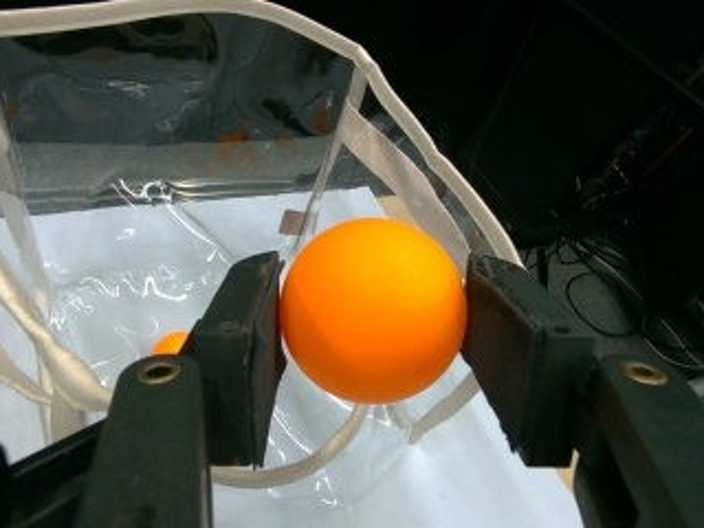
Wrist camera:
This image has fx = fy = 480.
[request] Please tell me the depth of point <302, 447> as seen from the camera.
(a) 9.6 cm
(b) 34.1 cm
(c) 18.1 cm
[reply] (b) 34.1 cm
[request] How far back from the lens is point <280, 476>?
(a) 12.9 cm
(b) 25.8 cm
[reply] (a) 12.9 cm
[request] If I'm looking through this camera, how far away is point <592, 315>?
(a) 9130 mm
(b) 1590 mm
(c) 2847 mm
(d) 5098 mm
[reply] (b) 1590 mm
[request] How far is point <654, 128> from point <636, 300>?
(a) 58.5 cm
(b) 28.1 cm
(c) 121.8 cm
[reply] (a) 58.5 cm
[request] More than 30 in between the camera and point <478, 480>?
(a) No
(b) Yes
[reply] (a) No
